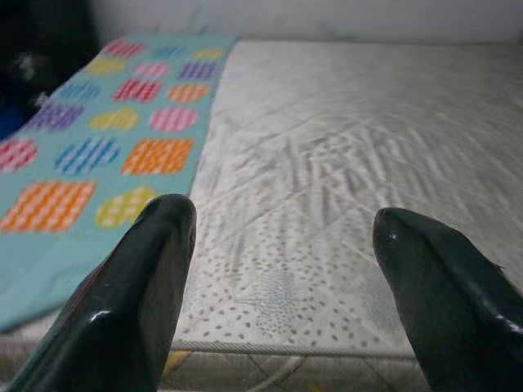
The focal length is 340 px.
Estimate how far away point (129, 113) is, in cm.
89.8
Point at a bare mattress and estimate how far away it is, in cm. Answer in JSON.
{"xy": [329, 134], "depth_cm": 82.9}
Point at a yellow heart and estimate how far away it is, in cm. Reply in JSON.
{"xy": [122, 118], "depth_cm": 87.8}
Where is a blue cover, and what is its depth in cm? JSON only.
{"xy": [115, 140], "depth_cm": 79.6}
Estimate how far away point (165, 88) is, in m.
1.015
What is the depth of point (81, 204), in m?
0.624
